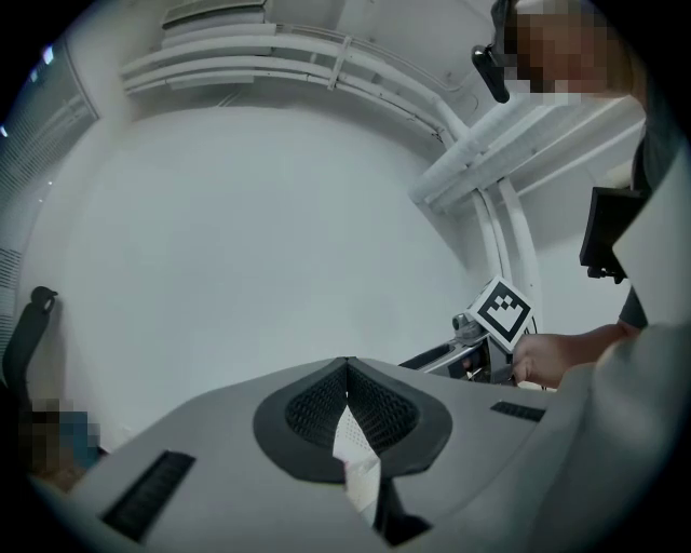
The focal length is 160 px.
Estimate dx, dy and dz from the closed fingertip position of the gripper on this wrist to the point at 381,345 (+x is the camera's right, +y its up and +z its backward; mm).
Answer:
(153, -253, -594)

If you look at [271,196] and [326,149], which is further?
[326,149]

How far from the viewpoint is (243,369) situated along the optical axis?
0.498 m

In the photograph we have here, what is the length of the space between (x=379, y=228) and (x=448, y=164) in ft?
1.826

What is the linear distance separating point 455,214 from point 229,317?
161.7 cm

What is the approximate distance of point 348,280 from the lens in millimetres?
718

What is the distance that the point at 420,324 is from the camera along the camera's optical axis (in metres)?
0.806

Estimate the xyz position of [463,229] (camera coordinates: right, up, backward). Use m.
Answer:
(0.946, 0.393, -1.121)

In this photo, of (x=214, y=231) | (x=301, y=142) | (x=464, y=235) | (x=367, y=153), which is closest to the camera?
(x=214, y=231)

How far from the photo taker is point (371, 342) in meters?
0.691

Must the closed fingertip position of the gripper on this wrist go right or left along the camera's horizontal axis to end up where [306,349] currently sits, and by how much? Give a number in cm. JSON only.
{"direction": "left", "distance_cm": 16.4}

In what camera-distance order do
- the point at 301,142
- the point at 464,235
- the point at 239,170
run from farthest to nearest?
the point at 464,235 > the point at 301,142 > the point at 239,170

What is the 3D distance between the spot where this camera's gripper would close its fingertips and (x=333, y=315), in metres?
0.563

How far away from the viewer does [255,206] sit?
645 millimetres

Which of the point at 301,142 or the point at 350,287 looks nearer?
the point at 350,287

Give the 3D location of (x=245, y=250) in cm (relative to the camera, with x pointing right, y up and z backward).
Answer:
(-40.8, 11.4, -59.6)

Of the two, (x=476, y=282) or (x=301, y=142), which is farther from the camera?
(x=476, y=282)

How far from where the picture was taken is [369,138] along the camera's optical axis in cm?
103.3

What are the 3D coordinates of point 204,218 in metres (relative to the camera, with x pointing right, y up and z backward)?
(-0.617, 0.260, -0.556)

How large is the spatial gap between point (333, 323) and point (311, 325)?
8.9 cm

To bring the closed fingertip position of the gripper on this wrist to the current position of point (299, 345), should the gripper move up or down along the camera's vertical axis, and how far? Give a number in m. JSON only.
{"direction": "down", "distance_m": 0.205}

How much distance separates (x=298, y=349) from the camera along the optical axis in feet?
1.917

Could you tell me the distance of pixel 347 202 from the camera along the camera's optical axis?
0.814 meters

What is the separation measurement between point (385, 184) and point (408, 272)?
0.594 m

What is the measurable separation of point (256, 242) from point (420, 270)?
0.846 metres

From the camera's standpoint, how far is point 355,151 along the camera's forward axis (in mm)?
937

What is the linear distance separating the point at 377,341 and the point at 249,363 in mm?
531
